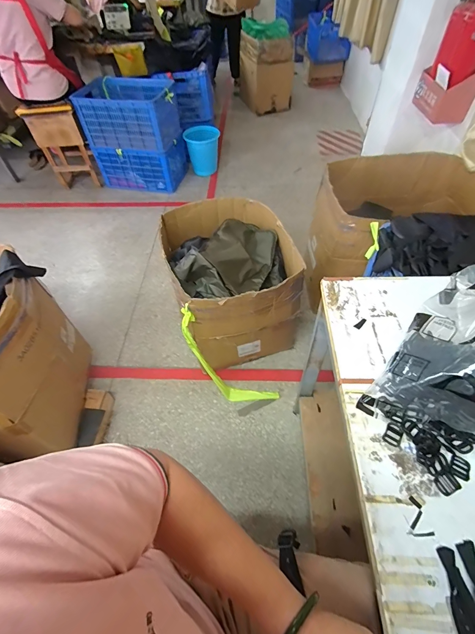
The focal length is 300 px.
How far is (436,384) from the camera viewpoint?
45.0 cm

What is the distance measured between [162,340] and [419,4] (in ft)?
6.691

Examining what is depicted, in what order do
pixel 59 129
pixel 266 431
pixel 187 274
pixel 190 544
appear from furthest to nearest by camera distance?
pixel 59 129, pixel 266 431, pixel 187 274, pixel 190 544

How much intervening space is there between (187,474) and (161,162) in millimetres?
2177

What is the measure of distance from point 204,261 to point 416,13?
1715mm

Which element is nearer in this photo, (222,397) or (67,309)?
(222,397)

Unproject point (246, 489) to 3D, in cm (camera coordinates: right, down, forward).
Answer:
(3.4, 62.2, 109.1)

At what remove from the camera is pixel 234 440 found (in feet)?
3.986

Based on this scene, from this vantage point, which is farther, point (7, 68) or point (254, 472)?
point (7, 68)

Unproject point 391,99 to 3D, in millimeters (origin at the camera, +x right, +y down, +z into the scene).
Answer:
(899, -1268, 1764)

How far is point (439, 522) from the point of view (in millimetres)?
427

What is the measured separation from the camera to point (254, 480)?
3.637 feet

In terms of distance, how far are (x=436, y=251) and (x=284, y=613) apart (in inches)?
35.85

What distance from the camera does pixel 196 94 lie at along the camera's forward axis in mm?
2211

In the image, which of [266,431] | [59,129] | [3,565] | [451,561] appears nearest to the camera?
[3,565]

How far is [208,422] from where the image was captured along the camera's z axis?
1.259 m

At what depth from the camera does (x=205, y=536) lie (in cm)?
32.6

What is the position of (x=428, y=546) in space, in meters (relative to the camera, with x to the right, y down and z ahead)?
(0.259, 0.310, 0.410)

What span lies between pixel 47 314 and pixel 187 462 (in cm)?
72.6

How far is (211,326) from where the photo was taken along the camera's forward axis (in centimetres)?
111.1

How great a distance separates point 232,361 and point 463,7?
1746 mm

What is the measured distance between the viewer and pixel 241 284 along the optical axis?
3.586 feet
